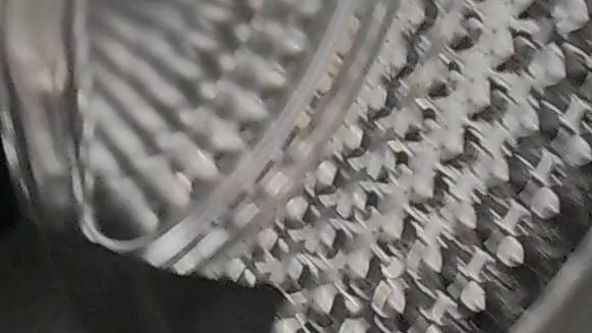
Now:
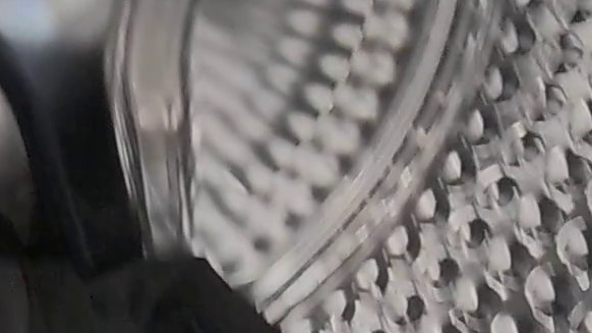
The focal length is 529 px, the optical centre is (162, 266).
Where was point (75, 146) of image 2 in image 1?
out of view
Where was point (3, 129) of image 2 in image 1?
out of view
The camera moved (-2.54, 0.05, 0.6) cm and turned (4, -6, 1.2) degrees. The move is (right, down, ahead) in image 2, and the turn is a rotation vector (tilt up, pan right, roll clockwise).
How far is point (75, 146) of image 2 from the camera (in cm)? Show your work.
Match in image 1: out of view, so can't triangulate
Estimated depth ≈ 20.7 cm
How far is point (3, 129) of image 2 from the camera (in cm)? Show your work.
Match in image 1: out of view, so can't triangulate
Estimated depth ≈ 19.7 cm
